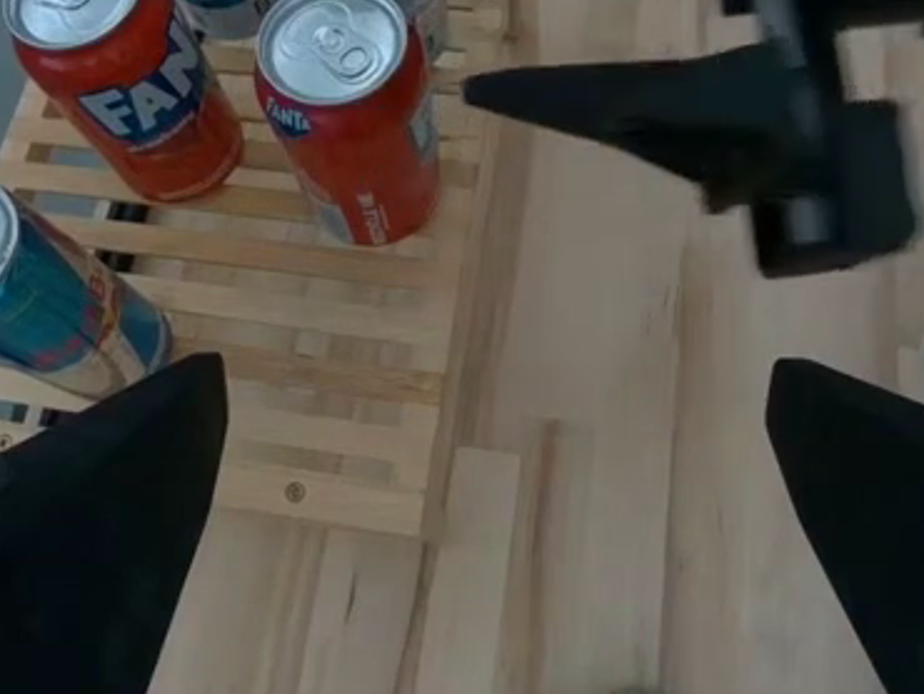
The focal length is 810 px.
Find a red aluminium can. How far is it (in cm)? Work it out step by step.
Position in the image: (103, 41)
Edges: (57, 105), (190, 35)
Size in pixels = sqrt((190 - 57)^2 + (105 - 35)^2) = 150 px
True size: about 5.9 cm
Distance = focal length * true size / size in pixels = 810 * 5.9 / 150 = 31.9 cm
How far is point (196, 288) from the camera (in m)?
0.387
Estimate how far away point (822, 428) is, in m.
0.096
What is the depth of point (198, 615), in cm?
49.0
